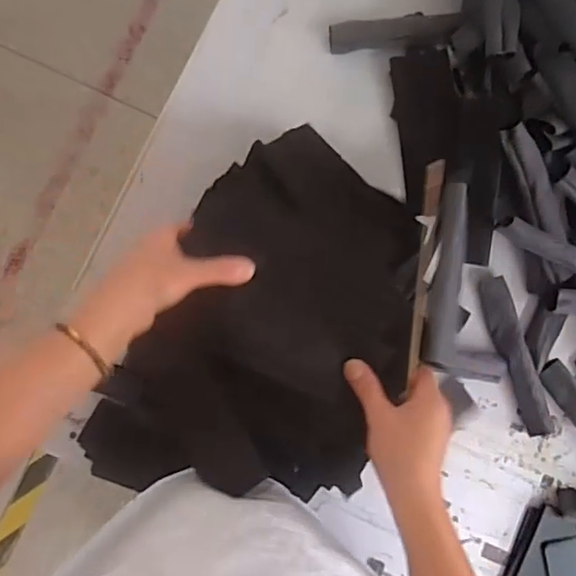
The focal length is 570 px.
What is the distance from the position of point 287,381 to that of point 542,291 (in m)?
0.353

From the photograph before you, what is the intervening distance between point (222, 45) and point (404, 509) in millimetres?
533

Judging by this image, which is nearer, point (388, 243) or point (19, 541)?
point (388, 243)

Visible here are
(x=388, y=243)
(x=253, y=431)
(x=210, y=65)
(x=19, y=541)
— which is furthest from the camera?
(x=19, y=541)

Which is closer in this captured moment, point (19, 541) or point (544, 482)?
point (544, 482)

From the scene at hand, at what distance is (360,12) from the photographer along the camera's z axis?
0.671 m

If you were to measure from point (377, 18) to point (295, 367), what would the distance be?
17.26 inches

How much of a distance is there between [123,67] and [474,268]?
3.703ft

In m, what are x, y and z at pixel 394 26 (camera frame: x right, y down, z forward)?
(0.126, -0.308, 0.655)

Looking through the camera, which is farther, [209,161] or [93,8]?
[93,8]

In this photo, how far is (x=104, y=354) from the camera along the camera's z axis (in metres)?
0.446

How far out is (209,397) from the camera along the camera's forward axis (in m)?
0.490

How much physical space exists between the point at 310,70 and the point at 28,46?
1068 millimetres

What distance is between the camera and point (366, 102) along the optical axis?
666 mm

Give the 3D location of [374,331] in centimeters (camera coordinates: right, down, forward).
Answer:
(7.8, 3.8, 51.4)

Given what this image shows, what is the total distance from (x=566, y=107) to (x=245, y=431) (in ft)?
1.600

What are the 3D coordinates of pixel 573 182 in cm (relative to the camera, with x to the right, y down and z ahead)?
(31.4, -11.6, 61.0)

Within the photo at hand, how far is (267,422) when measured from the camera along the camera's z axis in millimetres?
494

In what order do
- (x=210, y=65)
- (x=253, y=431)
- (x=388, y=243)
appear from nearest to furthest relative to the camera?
1. (x=253, y=431)
2. (x=388, y=243)
3. (x=210, y=65)

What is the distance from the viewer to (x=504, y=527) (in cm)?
67.2

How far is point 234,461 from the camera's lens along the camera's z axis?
1.590ft

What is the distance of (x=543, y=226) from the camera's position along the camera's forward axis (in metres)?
0.631

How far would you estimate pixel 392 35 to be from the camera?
65.8 centimetres
